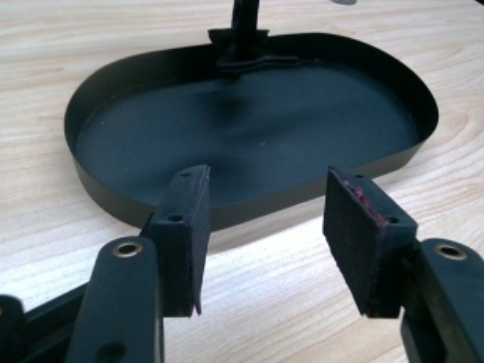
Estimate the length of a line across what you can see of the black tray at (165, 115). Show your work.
True size ≈ 29.3 cm
Edge pixels: (72, 154), (436, 109)
Size in the image = √((436 − 72)² + (154 − 109)²) = 367 px
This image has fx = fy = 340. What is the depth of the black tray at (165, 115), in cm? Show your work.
Depth = focal length × true size / size in the image = 340 × 29.3 / 367 = 27.1 cm
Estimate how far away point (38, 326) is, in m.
0.06
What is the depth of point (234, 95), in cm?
29.9
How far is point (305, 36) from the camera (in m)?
0.33
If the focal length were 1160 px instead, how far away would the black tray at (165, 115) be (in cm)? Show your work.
Depth = focal length × true size / size in the image = 1160 × 29.3 / 367 = 92.6 cm
